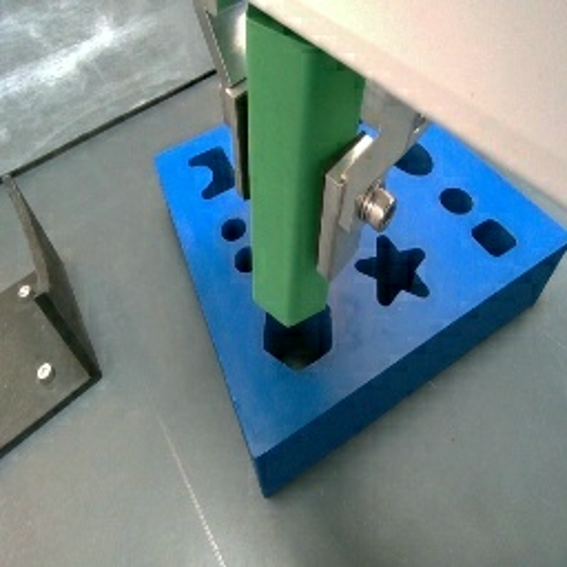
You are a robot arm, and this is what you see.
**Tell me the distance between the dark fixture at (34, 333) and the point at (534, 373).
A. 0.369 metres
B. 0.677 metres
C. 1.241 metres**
A

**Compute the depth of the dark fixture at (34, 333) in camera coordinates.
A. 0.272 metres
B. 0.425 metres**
A

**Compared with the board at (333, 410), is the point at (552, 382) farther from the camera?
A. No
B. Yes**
B

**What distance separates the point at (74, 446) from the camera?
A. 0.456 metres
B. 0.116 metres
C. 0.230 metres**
C

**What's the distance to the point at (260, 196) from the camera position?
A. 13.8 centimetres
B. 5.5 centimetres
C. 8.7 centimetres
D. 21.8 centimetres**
A

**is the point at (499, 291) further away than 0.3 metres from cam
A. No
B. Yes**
A

